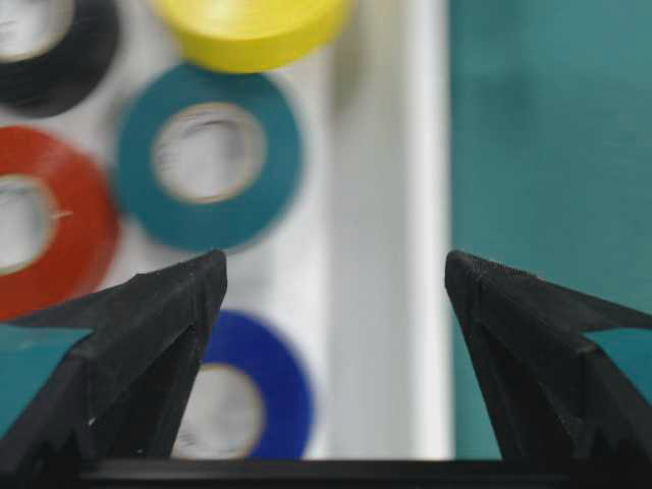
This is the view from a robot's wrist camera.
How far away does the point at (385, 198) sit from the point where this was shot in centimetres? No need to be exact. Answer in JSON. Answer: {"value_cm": 23}
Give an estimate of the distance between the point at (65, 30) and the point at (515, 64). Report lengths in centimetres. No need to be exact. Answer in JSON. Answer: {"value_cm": 17}
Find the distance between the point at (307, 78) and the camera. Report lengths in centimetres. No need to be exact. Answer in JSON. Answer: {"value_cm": 25}
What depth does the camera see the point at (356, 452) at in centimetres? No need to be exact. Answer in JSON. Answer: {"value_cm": 24}
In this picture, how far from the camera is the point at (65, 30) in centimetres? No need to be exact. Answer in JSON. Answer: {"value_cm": 25}
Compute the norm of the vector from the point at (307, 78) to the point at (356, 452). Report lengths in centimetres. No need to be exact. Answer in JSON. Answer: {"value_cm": 14}
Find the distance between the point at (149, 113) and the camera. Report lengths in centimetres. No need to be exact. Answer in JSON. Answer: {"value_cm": 24}
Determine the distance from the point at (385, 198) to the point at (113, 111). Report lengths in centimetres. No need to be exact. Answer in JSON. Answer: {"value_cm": 12}
